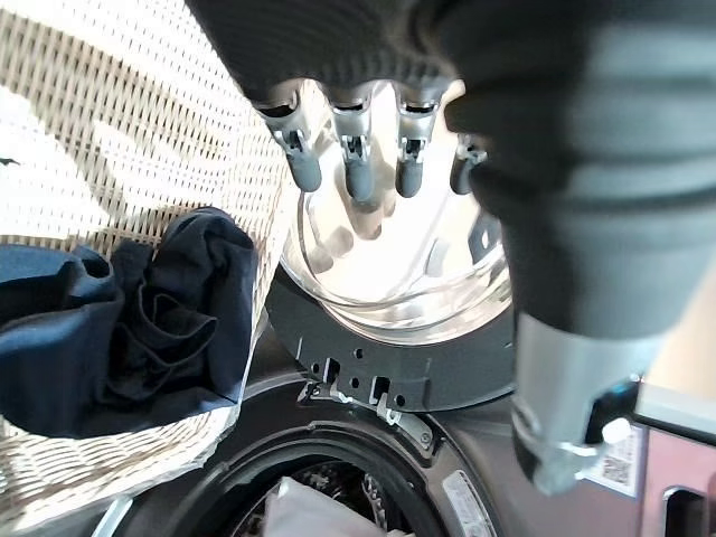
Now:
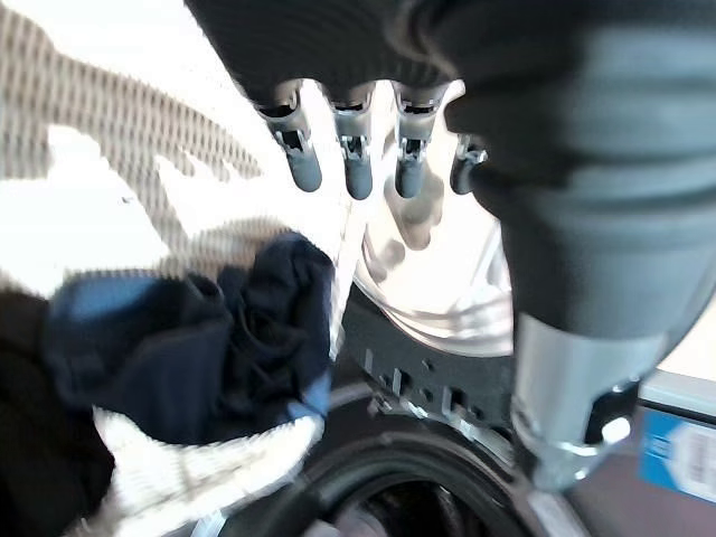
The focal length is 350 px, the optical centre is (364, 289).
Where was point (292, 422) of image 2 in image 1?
[202, 411]
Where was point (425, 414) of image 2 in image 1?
[352, 401]
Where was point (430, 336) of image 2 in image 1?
[362, 325]
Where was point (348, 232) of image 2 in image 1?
[277, 213]
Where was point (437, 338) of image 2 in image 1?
[370, 327]
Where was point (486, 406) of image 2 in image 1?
[409, 393]
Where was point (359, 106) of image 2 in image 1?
on the gripper
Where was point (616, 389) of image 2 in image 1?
on the gripper
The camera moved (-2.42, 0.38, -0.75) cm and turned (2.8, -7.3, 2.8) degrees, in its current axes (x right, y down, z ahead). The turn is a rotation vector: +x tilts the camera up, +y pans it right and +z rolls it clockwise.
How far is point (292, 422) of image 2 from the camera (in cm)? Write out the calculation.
Same point in image 1: (202, 411)
Lens distortion: small
With the camera's turn undone = (202, 411) rotated by (-2.8, 7.3, -2.8) degrees = (257, 431)
Shift in x = 257 − 292 = -35 px
Pixels from centre = 257 − 364 = -107 px
Depth = (focal length × move right − pixels from centre × move ahead) ÷ shift = (350 × (-2.42) − (-107) × (-0.75)) ÷ (-35) = (-847 − 80.25) ÷ (-35) = -927.25 ÷ (-35) = 26.5 cm
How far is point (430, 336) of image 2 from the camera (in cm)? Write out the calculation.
Same point in image 1: (362, 325)
Lens distortion: small
With the camera's turn undone = (362, 325) rotated by (-2.8, 7.3, -2.8) degrees = (409, 342)
Shift in x = 409 − 430 = -21 px
Pixels from centre = 409 − 364 = 45 px
Depth = (focal length × move right − pixels from centre × move ahead) ÷ shift = (350 × (-2.42) − 45 × (-0.75)) ÷ (-21) = (-847 − (-33.75)) ÷ (-21) = -813.25 ÷ (-21) = 38.7 cm
